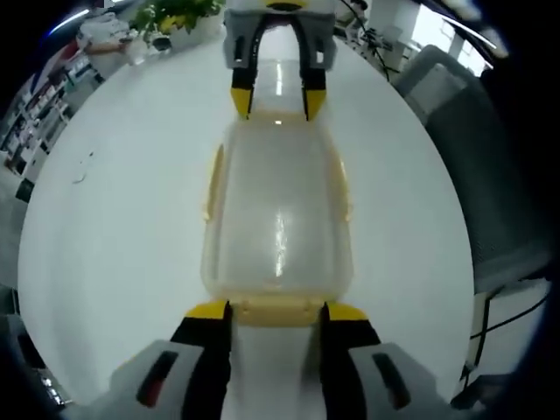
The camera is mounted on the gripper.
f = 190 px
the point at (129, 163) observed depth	17.4 centimeters
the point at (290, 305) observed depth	11.1 centimeters
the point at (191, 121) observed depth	19.7 centimeters
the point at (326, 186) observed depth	15.8 centimeters
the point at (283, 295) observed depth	12.5 centimeters
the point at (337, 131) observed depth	18.9 centimeters
